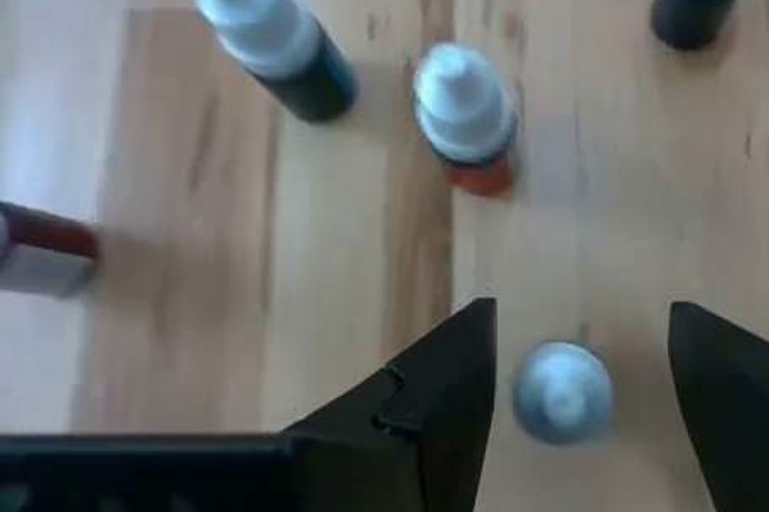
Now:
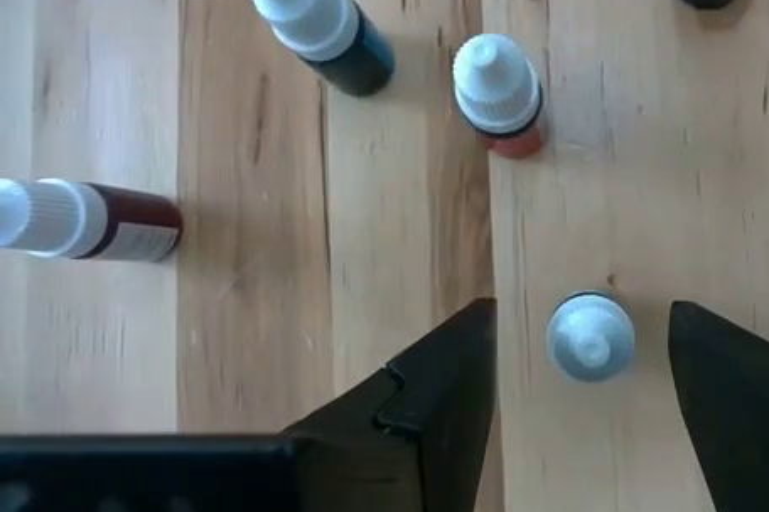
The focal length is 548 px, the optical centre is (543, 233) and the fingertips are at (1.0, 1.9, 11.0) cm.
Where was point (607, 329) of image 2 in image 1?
[581, 381]
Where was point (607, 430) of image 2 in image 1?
[578, 502]
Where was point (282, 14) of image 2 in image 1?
[231, 17]
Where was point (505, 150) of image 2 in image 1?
[471, 185]
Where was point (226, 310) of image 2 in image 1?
[140, 352]
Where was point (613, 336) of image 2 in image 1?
[587, 388]
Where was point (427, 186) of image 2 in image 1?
[383, 223]
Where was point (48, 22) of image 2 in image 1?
out of view
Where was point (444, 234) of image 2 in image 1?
[400, 277]
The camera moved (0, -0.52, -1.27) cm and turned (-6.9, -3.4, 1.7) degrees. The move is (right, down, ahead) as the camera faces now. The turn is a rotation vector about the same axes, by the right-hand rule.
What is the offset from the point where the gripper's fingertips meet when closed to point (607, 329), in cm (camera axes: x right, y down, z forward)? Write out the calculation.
Same point in image 1: (581, 381)
Lens distortion: small
With the camera's turn undone = (581, 381) rotated by (6.9, 3.4, -1.7) degrees = (616, 311)
Disparity in y = 311 - 329 = -18 px
Pixels from centre = 311 - 233 = 78 px
Depth = (focal length * move down - pixels from centre * move ahead) / disparity = (548 * (-0.52) - 78 * (-1.27)) / (-18) = (-284.96 - (-99.06)) / (-18) = -185.9 / (-18) = 10.3 cm
Right of the camera = (x - centre x) * depth / focal length = (607 - 543) * 10.3 / 548 = 1.2 cm
Down from the camera = (y - centre y) * depth / focal length = (329 - 233) * 10.3 / 548 = 1.8 cm
Offset = (right, down, depth) - fingertips = (1.2, 1.8, 10.3) - (1.0, 1.9, 11.0) = (0.2, -0.1, -0.7) cm
Would the fingertips close on that exact spot? yes
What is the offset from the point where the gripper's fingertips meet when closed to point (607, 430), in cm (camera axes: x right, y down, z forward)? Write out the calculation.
Same point in image 1: (578, 502)
Lens distortion: small
With the camera's turn undone = (578, 502) rotated by (6.9, 3.4, -1.7) degrees = (615, 424)
Disparity in x = 615 - 607 = 8 px, too small to triangulate
Depth by eye ≈ 13.9 cm
Right of the camera = (x - centre x) * depth / focal length = (607 - 543) * 13.9 / 548 = 1.6 cm
Down from the camera = (y - centre y) * depth / focal length = (430 - 233) * 13.9 / 548 = 5.0 cm
Offset = (right, down, depth) - fingertips = (1.6, 5.0, 13.9) - (1.0, 1.9, 11.0) = (0.6, 3.1, 2.9) cm
Would the fingertips close on that exact spot? no
